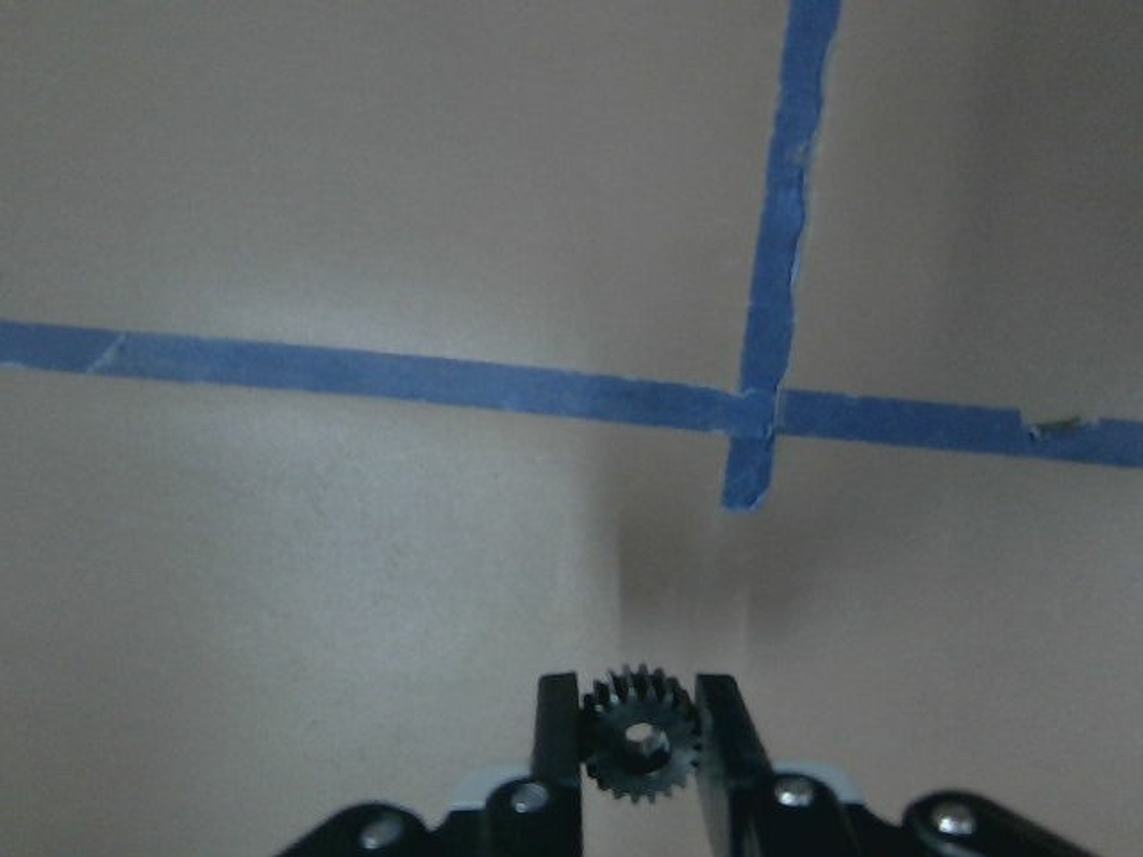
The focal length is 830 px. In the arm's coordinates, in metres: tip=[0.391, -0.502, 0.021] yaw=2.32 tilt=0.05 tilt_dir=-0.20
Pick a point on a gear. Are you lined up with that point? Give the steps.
Gear: at (640, 718)
Going straight down, the gripper lands at: (636, 727)
Gap right in the image ≈ 0.001 m
Gap up in the image ≈ 0.007 m
Image right, in the arm's axes = (cos(yaw), sin(yaw)) = (cos(2.32), sin(2.32)) = (-0.681, 0.732)
Image up, in the arm's axes = (-sin(yaw), cos(yaw)) = (-0.732, -0.681)
Move = gap right × image right + gap up × image up = 0.001 × (-0.681, 0.732) + 0.007 × (-0.732, -0.681) = (-0.006, -0.004) m
New position = tip + move = (0.391, -0.502) + (-0.006, -0.004) = (0.385, -0.506) m
Distance to move = √((-0.006)² + (-0.004)²) = 0.007 m
Lined up (within 0.02 m)? 0.007 < 0.02, so yes
